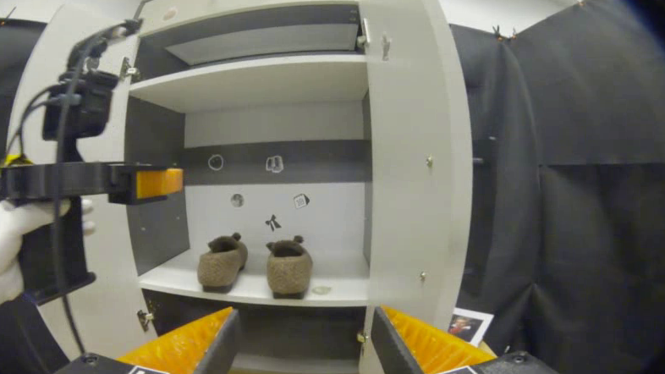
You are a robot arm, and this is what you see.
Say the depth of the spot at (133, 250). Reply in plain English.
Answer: It's roughly 0.42 metres from the lens.
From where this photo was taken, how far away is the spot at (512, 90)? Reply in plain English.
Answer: Its depth is about 0.92 metres.
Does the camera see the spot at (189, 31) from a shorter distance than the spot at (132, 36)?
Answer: No
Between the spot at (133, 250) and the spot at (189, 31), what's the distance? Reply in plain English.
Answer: Roughly 0.56 metres in a straight line.
